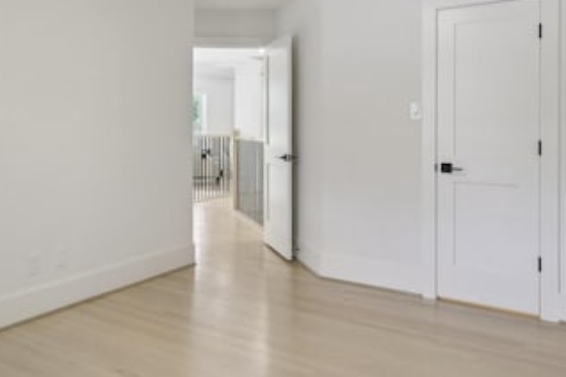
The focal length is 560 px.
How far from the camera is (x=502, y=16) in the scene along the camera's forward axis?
4.26 metres

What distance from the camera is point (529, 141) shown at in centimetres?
429

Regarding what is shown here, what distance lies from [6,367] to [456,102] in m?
3.55

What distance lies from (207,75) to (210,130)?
5.00 ft

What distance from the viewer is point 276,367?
325cm

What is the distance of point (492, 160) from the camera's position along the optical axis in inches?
174

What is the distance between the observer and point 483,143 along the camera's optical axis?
4430mm

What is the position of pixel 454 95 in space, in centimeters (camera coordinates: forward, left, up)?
(447, -124, 71)

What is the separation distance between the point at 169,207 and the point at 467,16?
281 centimetres

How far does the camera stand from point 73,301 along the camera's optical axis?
3975 millimetres

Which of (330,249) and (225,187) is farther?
(225,187)

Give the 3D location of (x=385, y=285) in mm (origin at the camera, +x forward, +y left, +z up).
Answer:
(4860, -772, -755)

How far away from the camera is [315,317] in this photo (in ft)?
13.5

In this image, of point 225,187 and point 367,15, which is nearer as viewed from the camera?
point 367,15

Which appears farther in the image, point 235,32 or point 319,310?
point 235,32

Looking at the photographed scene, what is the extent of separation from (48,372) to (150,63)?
2.64 m

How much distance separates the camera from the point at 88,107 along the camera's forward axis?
401 centimetres

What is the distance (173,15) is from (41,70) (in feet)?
5.20

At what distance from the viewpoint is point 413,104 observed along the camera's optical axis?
182 inches

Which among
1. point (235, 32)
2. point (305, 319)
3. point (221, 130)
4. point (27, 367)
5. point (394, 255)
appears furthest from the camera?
point (221, 130)

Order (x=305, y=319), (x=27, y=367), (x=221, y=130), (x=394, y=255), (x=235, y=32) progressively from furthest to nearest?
(x=221, y=130) → (x=235, y=32) → (x=394, y=255) → (x=305, y=319) → (x=27, y=367)

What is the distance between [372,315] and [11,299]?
246 cm

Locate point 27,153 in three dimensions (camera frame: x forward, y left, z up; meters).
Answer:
(3.56, 1.72, 0.23)
